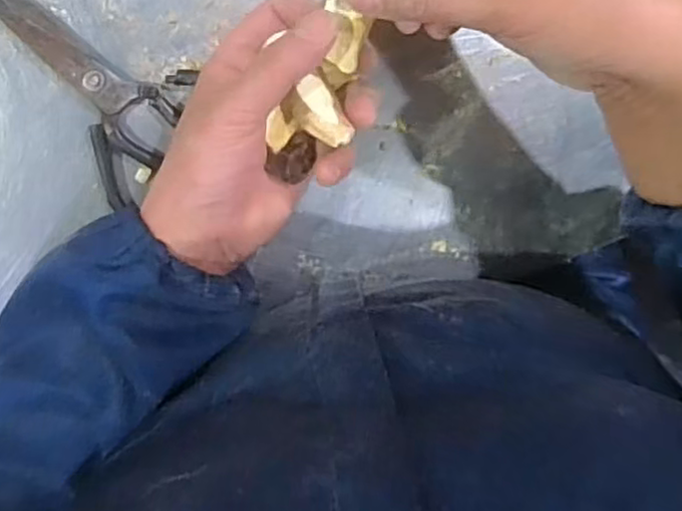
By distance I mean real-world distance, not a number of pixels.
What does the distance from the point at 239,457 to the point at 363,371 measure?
0.198ft

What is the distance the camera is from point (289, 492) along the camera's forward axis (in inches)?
8.71

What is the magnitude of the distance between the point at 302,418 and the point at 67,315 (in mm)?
136

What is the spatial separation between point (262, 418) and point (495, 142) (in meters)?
0.228

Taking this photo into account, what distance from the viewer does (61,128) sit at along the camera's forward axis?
364 millimetres

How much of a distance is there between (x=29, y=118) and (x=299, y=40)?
17.5 cm

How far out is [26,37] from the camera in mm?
343

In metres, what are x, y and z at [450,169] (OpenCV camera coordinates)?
(0.059, -0.051, 0.416)

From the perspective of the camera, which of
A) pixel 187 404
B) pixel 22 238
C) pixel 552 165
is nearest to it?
pixel 187 404

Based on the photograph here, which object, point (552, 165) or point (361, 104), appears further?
point (552, 165)

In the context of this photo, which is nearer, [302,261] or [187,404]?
[187,404]

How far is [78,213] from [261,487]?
0.728 feet

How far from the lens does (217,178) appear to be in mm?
307

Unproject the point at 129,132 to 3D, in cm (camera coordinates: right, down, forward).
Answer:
(-12.0, -6.9, 37.1)

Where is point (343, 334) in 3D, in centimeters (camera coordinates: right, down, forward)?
(-0.2, 3.1, 29.6)

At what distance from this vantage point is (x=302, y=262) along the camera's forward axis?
41.1cm

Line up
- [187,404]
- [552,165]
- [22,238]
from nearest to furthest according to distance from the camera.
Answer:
1. [187,404]
2. [22,238]
3. [552,165]

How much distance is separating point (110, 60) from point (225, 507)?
25.2 centimetres

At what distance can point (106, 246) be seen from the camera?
31.0 centimetres

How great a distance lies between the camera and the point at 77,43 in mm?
353

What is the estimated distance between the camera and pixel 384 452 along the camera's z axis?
230mm

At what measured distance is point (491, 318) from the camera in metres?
0.327
